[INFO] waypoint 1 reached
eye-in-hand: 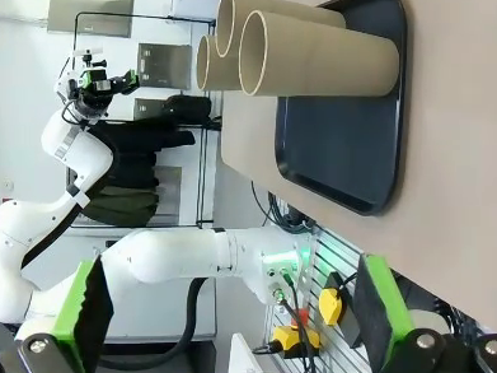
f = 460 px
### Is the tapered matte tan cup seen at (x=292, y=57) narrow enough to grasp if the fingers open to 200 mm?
Yes

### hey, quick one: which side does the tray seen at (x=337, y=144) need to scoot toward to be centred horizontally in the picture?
Left

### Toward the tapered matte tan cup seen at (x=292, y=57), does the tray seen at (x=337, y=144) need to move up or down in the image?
Up

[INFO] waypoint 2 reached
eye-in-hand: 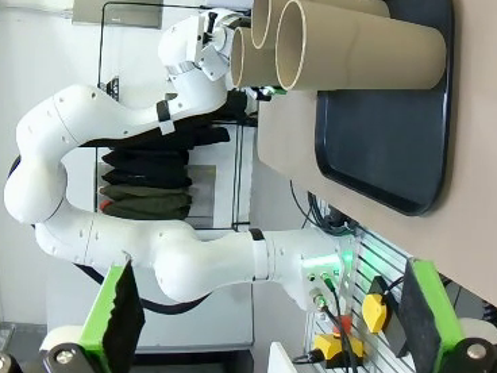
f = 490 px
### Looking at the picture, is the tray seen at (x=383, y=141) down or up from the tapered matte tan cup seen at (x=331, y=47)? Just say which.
Down

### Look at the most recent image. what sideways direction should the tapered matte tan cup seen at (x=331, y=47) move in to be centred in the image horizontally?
Left

